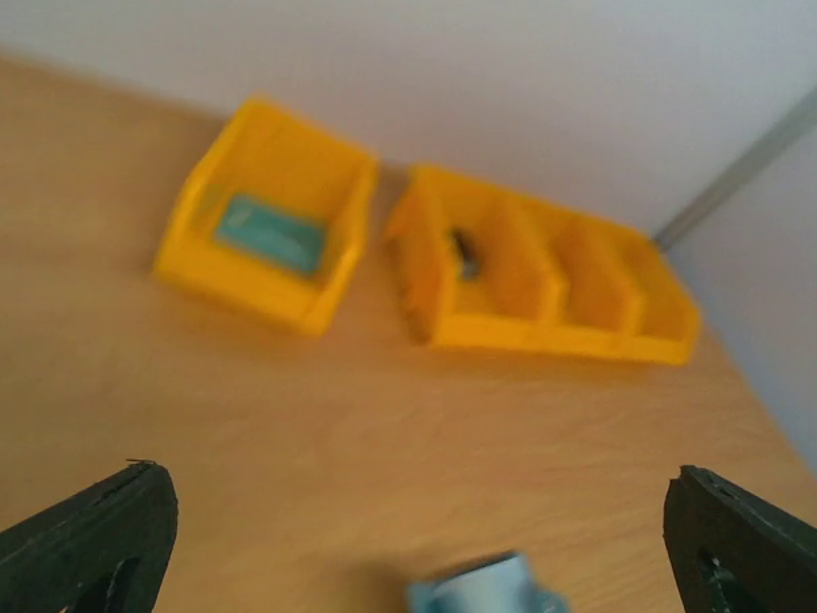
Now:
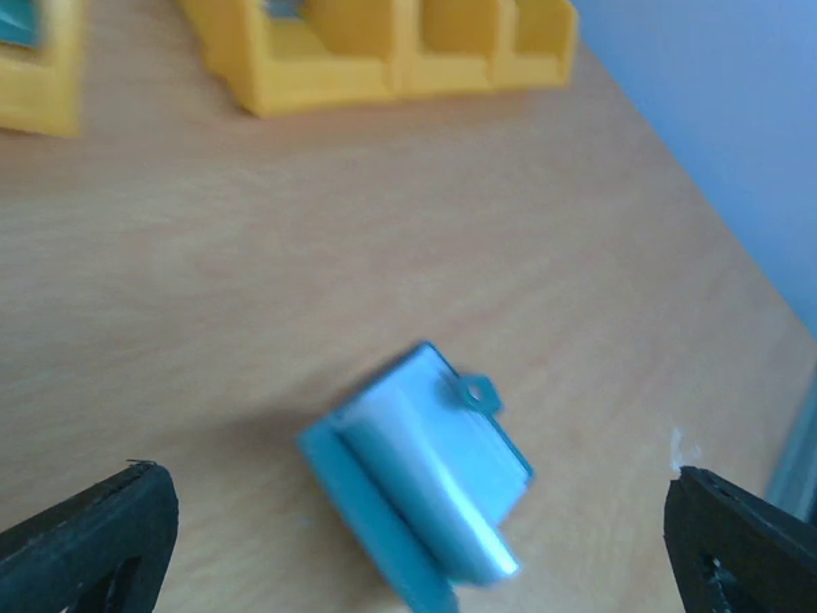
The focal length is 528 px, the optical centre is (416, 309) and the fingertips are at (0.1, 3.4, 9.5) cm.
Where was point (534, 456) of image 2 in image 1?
out of view
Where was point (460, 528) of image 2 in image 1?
out of view
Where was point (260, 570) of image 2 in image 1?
out of view
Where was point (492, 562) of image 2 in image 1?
out of view
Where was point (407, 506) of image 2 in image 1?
out of view
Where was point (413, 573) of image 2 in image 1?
out of view
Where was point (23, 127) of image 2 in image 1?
[295, 327]
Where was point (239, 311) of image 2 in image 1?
[382, 481]
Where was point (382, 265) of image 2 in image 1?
[495, 478]
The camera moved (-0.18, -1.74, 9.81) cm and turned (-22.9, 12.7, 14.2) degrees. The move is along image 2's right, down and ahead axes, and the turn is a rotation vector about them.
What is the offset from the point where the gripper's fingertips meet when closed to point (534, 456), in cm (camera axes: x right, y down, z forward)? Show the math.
Match in image 1: out of view, so can't triangulate
Depth ≈ 32.6 cm
Right of the camera = (x − centre x) × depth / focal length = (534 − 416) × 32.6 / 528 = 7.3 cm
Down from the camera = (y − centre y) × depth / focal length = (456 − 309) × 32.6 / 528 = 9.1 cm
From the fingertips = (right, down, depth) − fingertips = (7.3, 9.1, 32.6) − (0.1, 3.4, 9.5) = (7.2, 5.7, 23.1) cm
Between the fingers? no
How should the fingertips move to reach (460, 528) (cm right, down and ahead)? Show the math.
Match in image 1: out of view, so can't triangulate
Depth ≈ 22.4 cm
Right of the camera = (x − centre x) × depth / focal length = (460 − 416) × 22.4 / 528 = 1.9 cm
Down from the camera = (y − centre y) × depth / focal length = (528 − 309) × 22.4 / 528 = 9.3 cm
From the fingertips = (right, down, depth) − fingertips = (1.9, 9.3, 22.4) − (0.1, 3.4, 9.5) = (1.8, 5.9, 12.9) cm
Between the fingers? no
